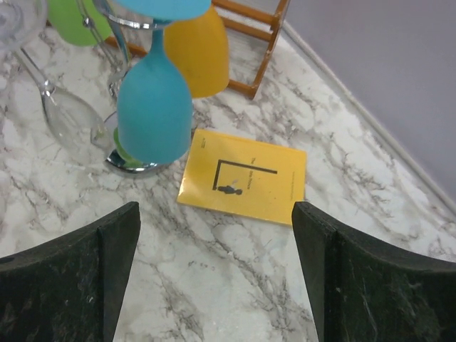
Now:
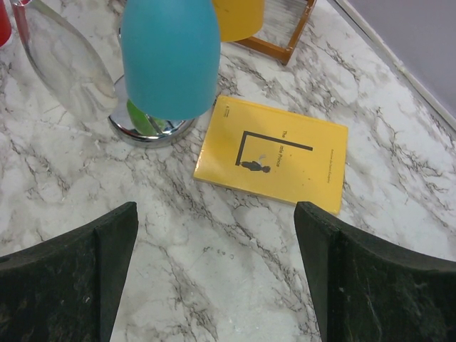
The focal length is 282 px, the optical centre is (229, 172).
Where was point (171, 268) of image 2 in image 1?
[161, 282]
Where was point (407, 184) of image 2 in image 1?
[357, 198]
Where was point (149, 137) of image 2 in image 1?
[136, 169]
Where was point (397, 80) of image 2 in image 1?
[346, 108]
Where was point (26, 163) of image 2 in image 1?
[26, 197]
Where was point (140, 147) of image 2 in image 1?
[129, 177]
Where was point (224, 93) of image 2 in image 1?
[200, 126]
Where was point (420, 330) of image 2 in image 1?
on the gripper
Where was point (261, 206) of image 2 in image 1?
[236, 224]
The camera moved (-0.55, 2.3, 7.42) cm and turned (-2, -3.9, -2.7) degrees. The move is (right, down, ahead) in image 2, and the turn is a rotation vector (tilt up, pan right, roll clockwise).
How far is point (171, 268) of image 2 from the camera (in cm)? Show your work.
Same point in image 1: (161, 282)
Lens distortion: small
Without the rotation = (161, 282) rotated by (2, 3.9, 2.7) degrees = (177, 267)
Disparity in x = 177 − 171 = 6 px, too small to triangulate
Depth by eye ≈ 36.9 cm
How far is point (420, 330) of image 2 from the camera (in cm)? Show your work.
Same point in image 1: it moves with the camera, so can't triangulate
Depth by eye ≈ 5.9 cm
